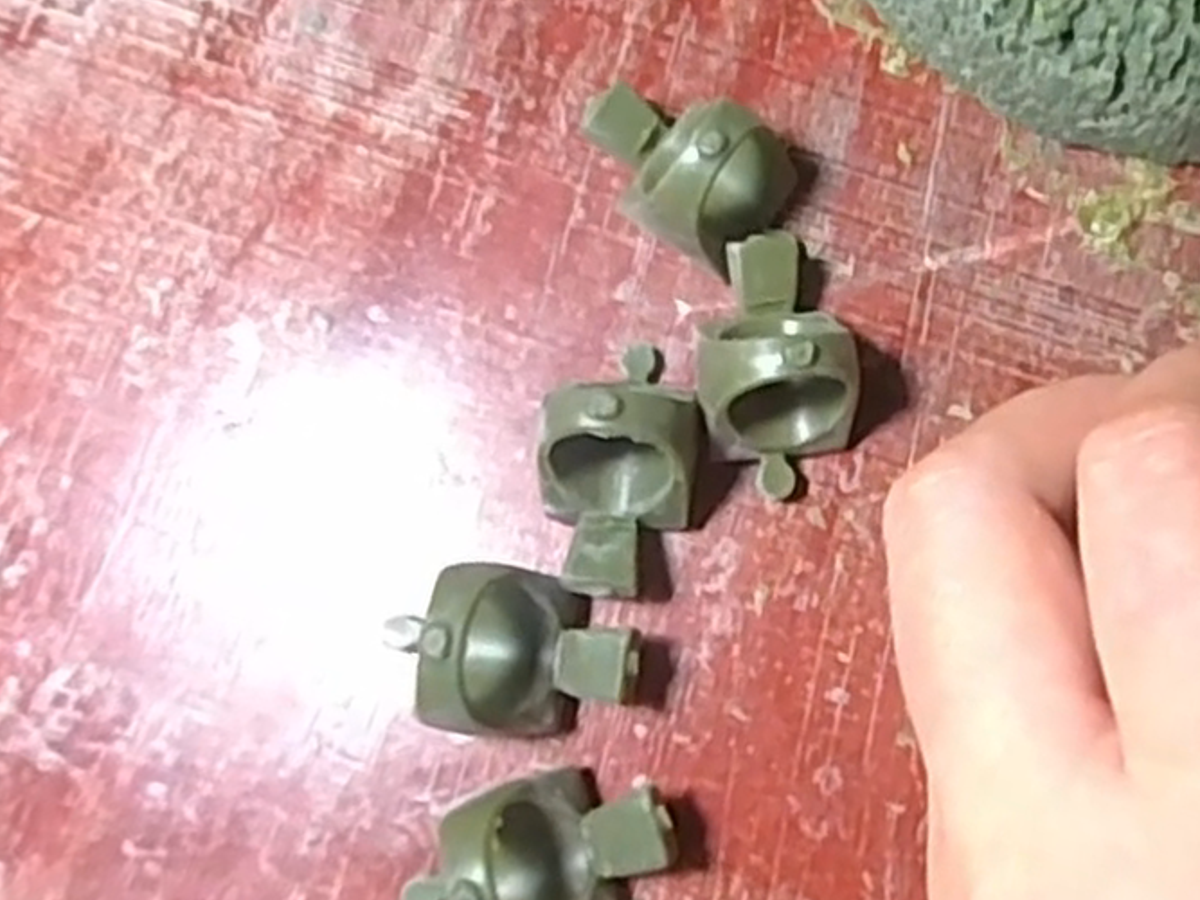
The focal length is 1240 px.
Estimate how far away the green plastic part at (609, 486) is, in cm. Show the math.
Opposite edges: (633, 344), (600, 597)
Actual size ≈ 3.4 cm
Apparent size = √((633 - 600)² + (597 - 344)²) = 255 px
Distance = focal length × actual size / apparent size = 1240 × 3.4 / 255 = 16.5 cm
